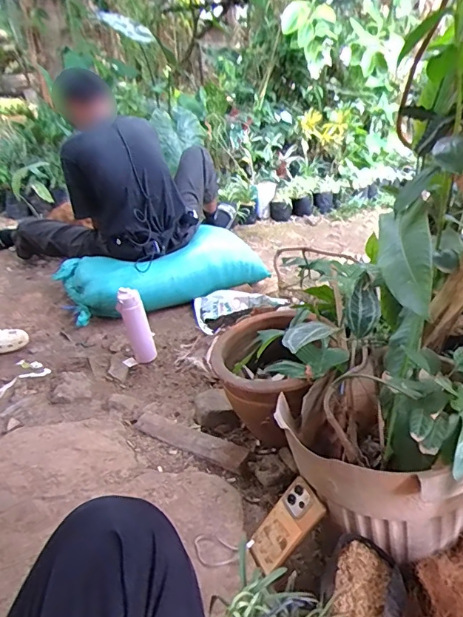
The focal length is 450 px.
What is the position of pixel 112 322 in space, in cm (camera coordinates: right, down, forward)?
(-43.7, 5.0, 166.1)

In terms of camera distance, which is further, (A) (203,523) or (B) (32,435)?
(B) (32,435)

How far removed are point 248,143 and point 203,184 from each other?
0.724m

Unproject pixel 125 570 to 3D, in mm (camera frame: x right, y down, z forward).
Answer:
(-89, 219, 378)

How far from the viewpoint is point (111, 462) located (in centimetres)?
100.8

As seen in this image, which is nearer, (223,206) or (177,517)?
(177,517)

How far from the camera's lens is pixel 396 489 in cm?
63.6

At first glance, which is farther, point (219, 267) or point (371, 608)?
point (219, 267)

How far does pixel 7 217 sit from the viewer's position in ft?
8.430

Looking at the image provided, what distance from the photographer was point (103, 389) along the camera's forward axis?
1371 mm

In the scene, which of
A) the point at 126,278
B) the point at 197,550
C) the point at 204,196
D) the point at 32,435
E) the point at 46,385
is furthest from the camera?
the point at 204,196

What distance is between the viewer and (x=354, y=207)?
2.565 m

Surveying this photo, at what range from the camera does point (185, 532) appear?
845 mm

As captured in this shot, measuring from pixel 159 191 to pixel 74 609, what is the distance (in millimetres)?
1533

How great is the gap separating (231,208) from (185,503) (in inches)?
66.79

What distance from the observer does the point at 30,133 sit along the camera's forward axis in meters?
2.348

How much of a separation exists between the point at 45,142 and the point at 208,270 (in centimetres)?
140.9

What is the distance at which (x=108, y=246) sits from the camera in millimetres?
1756

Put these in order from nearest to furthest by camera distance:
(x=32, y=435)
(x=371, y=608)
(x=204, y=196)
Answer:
1. (x=371, y=608)
2. (x=32, y=435)
3. (x=204, y=196)

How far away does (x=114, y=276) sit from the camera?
5.372 ft

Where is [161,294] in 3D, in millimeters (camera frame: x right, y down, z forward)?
(-261, -54, 1685)

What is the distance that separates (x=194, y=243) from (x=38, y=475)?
1122mm

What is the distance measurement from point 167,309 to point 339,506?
3.783 feet
